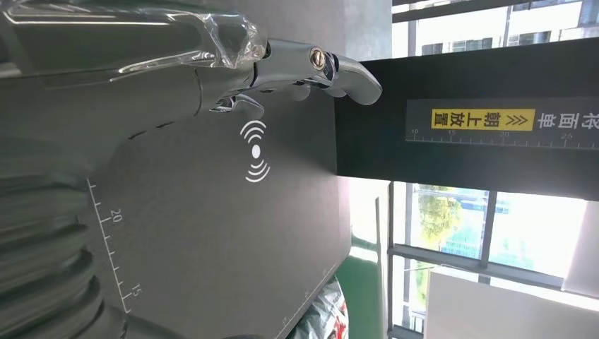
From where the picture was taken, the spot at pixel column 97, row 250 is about 0.167 metres away.
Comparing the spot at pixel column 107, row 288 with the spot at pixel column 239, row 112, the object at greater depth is the spot at pixel column 239, row 112.
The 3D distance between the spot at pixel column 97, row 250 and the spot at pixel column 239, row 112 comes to 0.140 metres.
